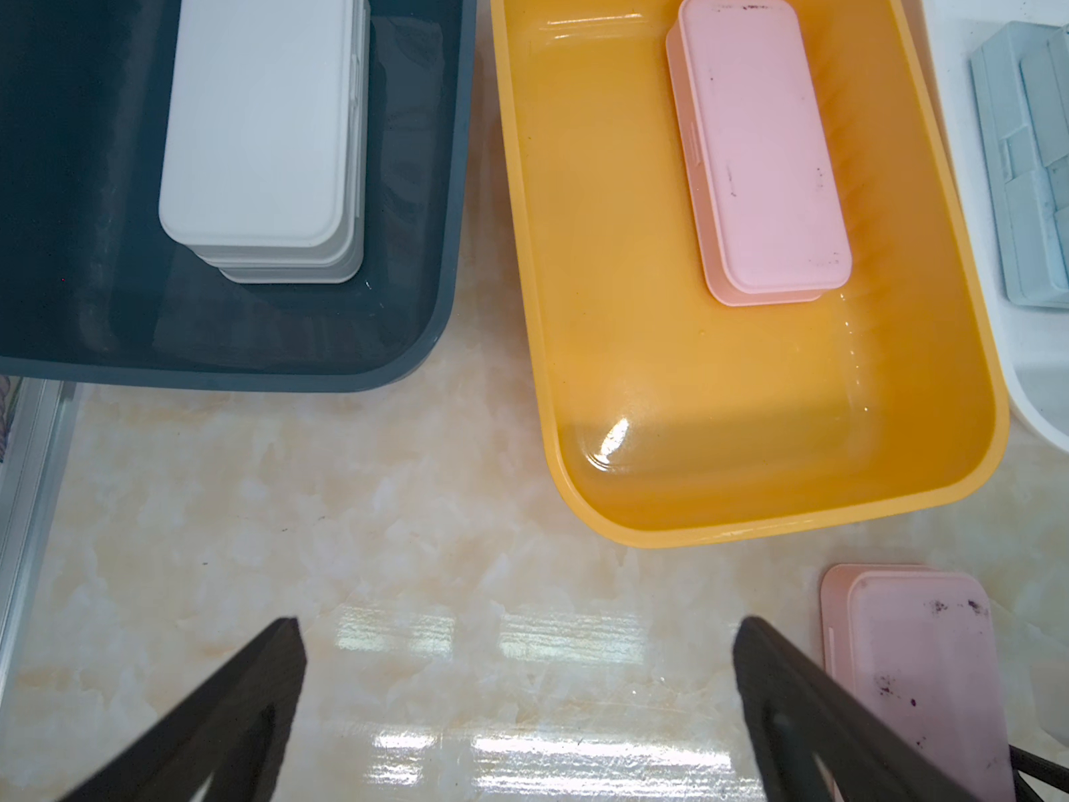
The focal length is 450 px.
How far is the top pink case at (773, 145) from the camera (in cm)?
29.2
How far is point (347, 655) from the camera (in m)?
0.26
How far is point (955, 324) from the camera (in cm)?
24.5
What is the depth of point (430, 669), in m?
0.26
